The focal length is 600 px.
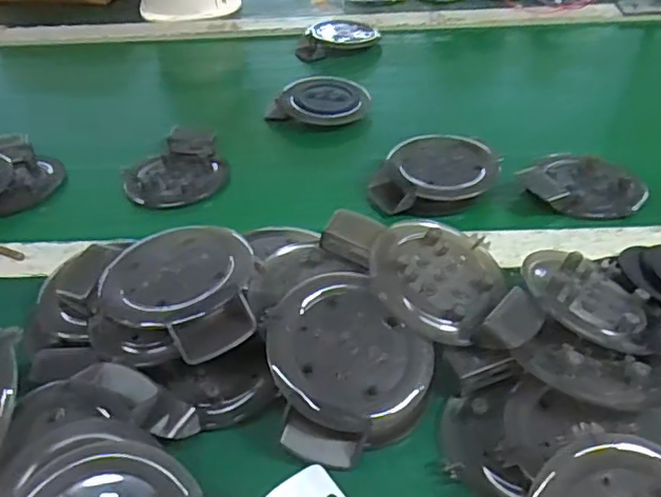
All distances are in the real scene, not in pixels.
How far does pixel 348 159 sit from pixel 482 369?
32.9 cm

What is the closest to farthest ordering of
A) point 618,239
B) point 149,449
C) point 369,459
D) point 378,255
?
point 149,449 → point 369,459 → point 378,255 → point 618,239

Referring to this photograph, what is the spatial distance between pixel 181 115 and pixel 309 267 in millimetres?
598

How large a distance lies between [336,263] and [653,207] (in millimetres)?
719

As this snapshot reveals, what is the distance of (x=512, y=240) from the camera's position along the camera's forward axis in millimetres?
435

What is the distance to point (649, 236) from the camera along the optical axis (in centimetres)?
43.1

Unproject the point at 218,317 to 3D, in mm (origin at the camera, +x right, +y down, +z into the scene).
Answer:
(-64, 39, 342)

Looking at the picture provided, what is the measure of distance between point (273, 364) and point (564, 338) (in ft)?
0.535

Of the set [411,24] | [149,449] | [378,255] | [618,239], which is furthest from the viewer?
[411,24]

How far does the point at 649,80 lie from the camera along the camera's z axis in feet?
2.683

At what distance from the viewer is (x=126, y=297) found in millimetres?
340

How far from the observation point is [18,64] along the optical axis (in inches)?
33.71

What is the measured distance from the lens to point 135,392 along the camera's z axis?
1.028ft

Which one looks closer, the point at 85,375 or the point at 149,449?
the point at 149,449

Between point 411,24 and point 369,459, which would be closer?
point 369,459

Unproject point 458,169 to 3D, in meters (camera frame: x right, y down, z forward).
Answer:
(0.103, -0.064, 0.484)

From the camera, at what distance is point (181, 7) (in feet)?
2.634

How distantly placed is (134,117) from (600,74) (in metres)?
0.671

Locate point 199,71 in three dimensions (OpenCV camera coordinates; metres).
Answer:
(-0.191, -0.258, 0.872)

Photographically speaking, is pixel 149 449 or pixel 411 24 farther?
pixel 411 24

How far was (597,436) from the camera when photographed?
0.267m

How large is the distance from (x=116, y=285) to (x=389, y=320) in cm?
16.0

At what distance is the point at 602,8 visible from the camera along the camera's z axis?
2.449 feet
